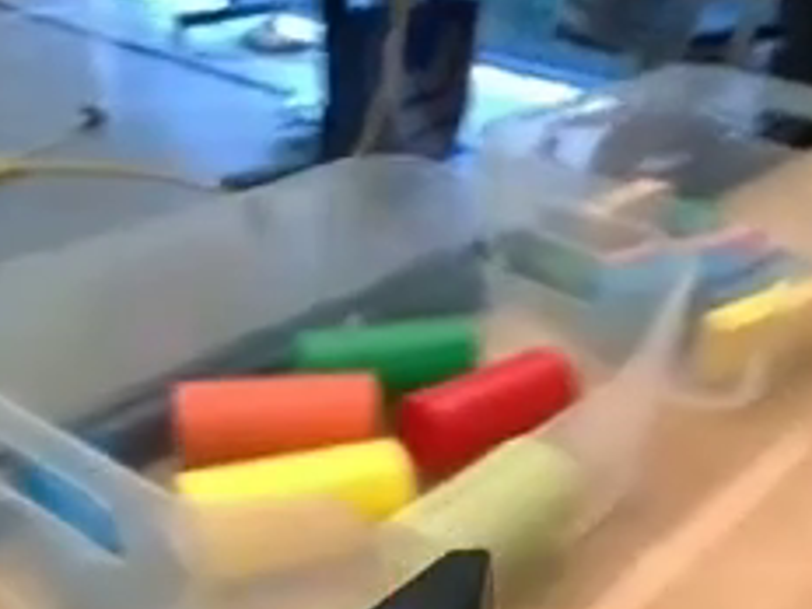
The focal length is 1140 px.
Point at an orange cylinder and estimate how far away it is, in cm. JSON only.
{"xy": [250, 418], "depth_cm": 34.6}
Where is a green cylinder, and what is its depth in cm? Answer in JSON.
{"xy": [421, 351], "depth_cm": 38.2}
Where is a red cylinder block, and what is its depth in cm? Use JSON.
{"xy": [481, 407], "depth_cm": 35.8}
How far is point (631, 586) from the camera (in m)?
0.337
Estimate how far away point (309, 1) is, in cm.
395.6
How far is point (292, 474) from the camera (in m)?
0.318
